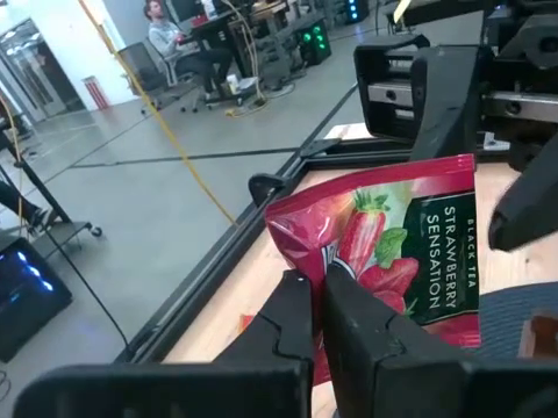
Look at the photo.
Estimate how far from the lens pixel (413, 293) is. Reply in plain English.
The depth is 11.4 centimeters.
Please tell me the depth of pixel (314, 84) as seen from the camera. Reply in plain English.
Roughly 410.4 centimeters from the viewpoint.
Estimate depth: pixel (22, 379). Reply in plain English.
Roughly 176.1 centimeters.
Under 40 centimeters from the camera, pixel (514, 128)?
yes
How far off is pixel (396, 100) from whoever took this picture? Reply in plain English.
20.3 centimeters, roughly.
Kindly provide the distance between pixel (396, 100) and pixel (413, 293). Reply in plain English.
The distance is about 12.5 centimeters.
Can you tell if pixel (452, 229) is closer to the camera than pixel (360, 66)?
yes
